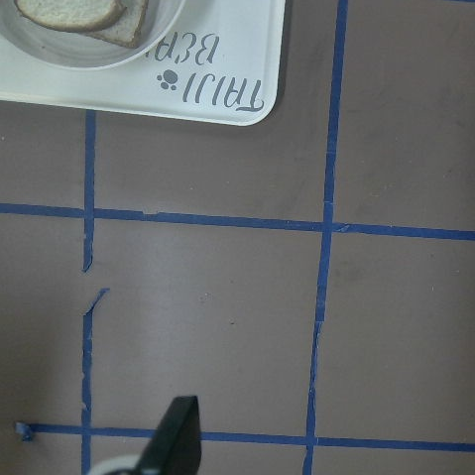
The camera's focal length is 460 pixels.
the bread @ column 59, row 14 side relative to gripper (left/right) = Left.
the bread @ column 59, row 14 forward offset from fingertips along the approach axis = 0.268 m.
